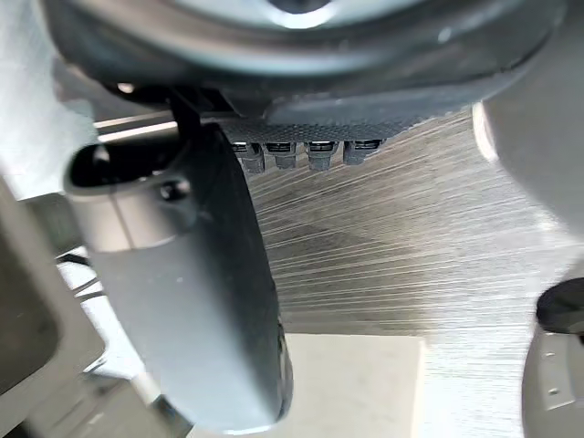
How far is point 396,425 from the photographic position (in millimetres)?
585

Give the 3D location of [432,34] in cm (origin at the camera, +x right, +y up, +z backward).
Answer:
(2.1, 3.0, -4.4)

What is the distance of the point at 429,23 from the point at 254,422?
0.101 m

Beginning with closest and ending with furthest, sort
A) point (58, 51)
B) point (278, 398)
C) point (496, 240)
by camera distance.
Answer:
point (58, 51) → point (278, 398) → point (496, 240)

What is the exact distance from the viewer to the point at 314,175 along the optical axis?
790mm

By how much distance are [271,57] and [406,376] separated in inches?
31.52

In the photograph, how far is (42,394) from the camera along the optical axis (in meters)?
0.205

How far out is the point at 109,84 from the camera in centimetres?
4.9

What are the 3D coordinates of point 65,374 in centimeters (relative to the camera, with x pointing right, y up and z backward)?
(-19.3, -12.6, -22.4)

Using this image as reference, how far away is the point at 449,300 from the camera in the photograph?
77.3 cm

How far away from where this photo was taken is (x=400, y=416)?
60.0 cm

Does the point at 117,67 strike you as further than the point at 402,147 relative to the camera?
No

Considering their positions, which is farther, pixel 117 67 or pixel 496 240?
pixel 496 240

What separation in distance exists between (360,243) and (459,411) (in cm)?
69.5

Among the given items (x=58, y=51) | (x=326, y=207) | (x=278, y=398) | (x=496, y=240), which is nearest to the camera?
(x=58, y=51)

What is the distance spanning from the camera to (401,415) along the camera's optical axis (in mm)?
601

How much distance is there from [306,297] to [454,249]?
517 millimetres

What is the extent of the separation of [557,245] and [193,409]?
80.6cm

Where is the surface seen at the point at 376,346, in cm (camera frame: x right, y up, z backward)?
(22.8, -35.9, -79.9)

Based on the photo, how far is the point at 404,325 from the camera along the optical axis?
0.868m

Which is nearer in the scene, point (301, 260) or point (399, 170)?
point (399, 170)

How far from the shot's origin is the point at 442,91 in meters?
0.051

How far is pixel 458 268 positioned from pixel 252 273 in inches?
31.32
